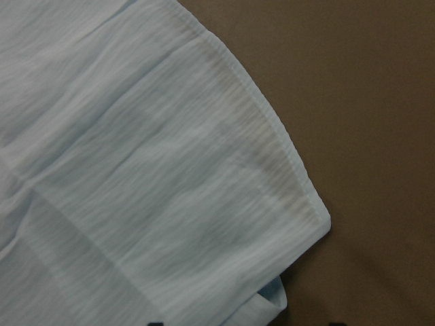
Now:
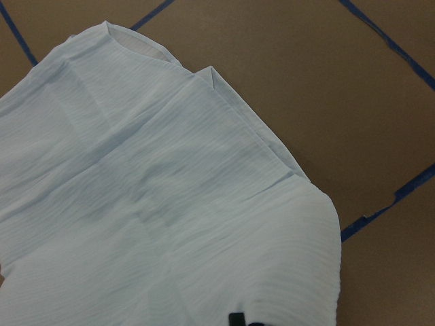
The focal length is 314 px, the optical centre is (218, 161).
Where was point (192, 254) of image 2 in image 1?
out of view
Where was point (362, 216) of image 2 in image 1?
out of view
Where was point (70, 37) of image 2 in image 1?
out of view
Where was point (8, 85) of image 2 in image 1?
out of view
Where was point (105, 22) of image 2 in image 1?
out of view
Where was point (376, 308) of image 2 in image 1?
out of view
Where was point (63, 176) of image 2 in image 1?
out of view
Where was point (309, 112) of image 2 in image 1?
[365, 115]
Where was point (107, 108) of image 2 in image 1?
out of view
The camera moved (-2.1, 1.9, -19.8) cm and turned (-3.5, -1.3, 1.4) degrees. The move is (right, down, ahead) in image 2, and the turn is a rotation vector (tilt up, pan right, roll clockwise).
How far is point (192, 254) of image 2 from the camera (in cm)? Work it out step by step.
Same point in image 1: out of view, so can't triangulate
Estimated depth ≈ 34.3 cm
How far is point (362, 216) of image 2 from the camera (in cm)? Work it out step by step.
Same point in image 1: out of view, so can't triangulate
Estimated depth ≈ 34.1 cm
